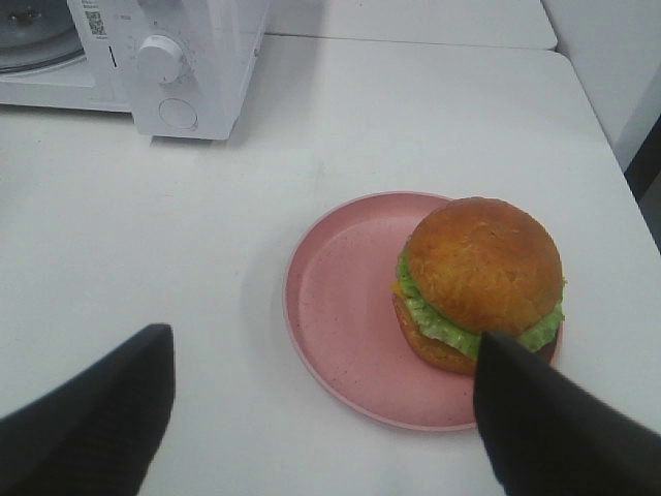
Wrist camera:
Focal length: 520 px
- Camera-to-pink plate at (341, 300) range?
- 40.7 centimetres
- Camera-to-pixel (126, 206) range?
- 47.3 centimetres
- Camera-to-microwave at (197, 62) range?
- 44.6 centimetres
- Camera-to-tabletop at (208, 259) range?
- 43.4 centimetres
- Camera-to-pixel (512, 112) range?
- 58.2 centimetres
